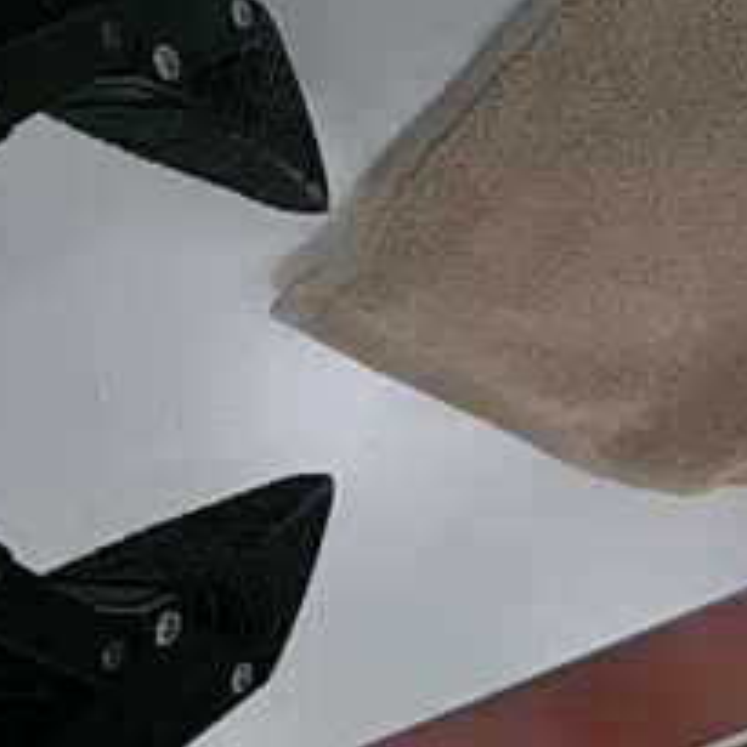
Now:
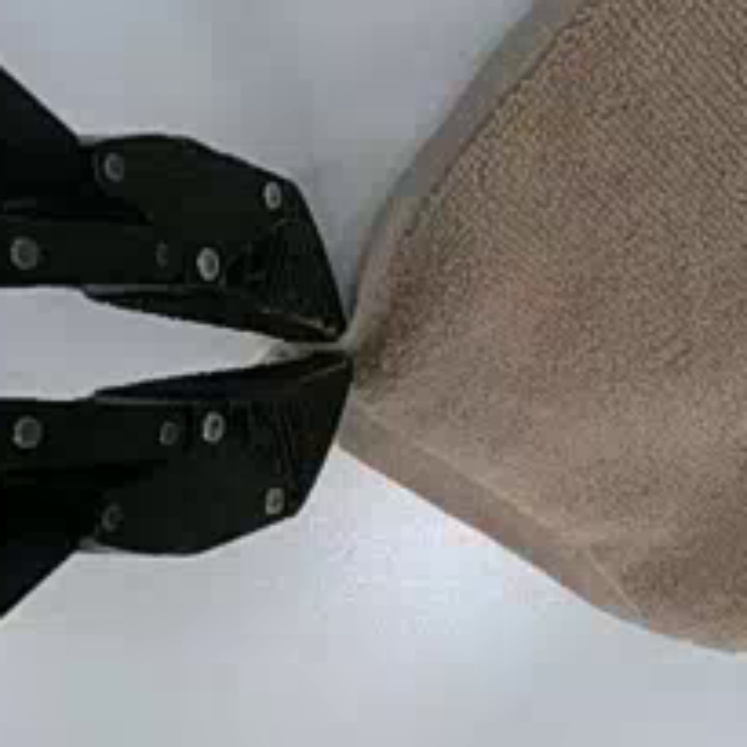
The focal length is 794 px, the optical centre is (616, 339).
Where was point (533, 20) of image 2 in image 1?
out of view
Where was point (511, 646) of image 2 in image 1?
[504, 505]
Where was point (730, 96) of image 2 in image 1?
[698, 60]
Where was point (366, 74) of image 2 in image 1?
[383, 46]
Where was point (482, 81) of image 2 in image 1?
[488, 51]
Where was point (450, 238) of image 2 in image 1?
[460, 185]
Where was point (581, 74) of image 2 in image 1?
[574, 45]
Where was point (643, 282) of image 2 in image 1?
[621, 213]
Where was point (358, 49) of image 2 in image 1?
[377, 24]
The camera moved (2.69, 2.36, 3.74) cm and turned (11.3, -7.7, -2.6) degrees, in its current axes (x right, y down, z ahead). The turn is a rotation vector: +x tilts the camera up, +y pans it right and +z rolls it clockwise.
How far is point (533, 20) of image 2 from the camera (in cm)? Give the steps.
In image 1: out of view, so can't triangulate
Estimated depth: about 16.7 cm
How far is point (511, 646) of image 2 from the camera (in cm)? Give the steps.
In image 1: (504, 505)
Lens distortion: small
With the camera's turn undone = (504, 505) rotated by (-11.3, 7.7, 2.6) degrees = (597, 672)
Shift in x = 597 - 511 = 86 px
Pixels from centre = 597 - 616 = -19 px
Depth = (focal length * move right - pixels from centre * move ahead) / shift = (794 * 2.69 - (-19) * 3.74) / 86 = (2135.86 - (-71.06)) / 86 = 2206.92 / 86 = 25.7 cm
